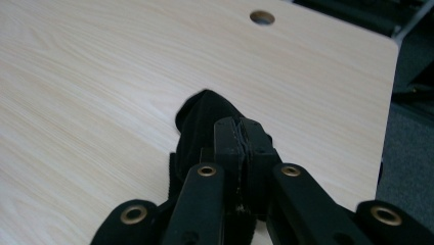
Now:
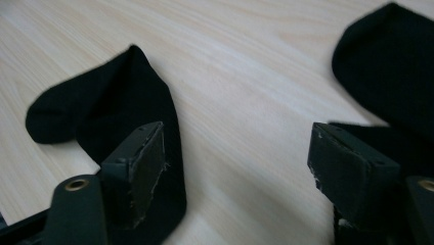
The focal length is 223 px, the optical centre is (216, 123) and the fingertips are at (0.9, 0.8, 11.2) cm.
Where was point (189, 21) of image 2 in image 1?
[95, 90]
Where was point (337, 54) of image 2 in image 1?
[178, 115]
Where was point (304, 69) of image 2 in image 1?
[162, 123]
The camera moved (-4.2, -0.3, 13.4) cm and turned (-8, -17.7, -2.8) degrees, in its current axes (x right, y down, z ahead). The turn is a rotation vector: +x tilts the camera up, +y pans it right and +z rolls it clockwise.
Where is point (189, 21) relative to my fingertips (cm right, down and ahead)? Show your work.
In image 1: (95, 90)
Lens distortion: small
Corrected for the turn = (95, 90) rotated by (8, 17.7, 2.8) degrees = (174, 59)
Shift in y = 59 − 21 = 38 px
Pixels from centre = 59 − 123 = -64 px
Depth = (focal length × move down − pixels from centre × move ahead) ÷ shift = (223 × (-0.3) − (-64) × 13.4) ÷ 38 = (-66.9 − (-857.6)) ÷ 38 = 790.7 ÷ 38 = 20.8 cm
Right of the camera = (x − centre x) × depth ÷ focal length = (189 − 216) × 20.8 ÷ 223 = -2.5 cm
Down from the camera = (y − centre y) × depth ÷ focal length = (21 − 123) × 20.8 ÷ 223 = -9.5 cm
Offset = (right, down, depth) − fingertips = (-2.5, -9.5, 20.8) − (0.9, 0.8, 11.2) = (-3.4, -10.3, 9.6) cm
Would closing now pinch that exact spot? no
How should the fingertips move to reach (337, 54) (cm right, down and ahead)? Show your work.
In image 1: (178, 115)
Lens distortion: small
Corrected for the turn = (178, 115) rotated by (8, 17.7, 2.8) degrees = (249, 83)
Shift in x = 249 − 337 = -88 px
Pixels from centre = 249 − 216 = 33 px
Depth = (focal length × move right − pixels from centre × move ahead) ÷ shift = (223 × (-4.2) − 33 × 13.4) ÷ (-88) = (-936.6 − 442.2) ÷ (-88) = -1378.8 ÷ (-88) = 15.7 cm
Right of the camera = (x − centre x) × depth ÷ focal length = (337 − 216) × 15.7 ÷ 223 = 8.5 cm
Down from the camera = (y − centre y) × depth ÷ focal length = (54 − 123) × 15.7 ÷ 223 = -4.9 cm
Offset = (right, down, depth) − fingertips = (8.5, -4.9, 15.7) − (0.9, 0.8, 11.2) = (7.6, -5.7, 4.5) cm
Would closing now pinch that exact spot? no
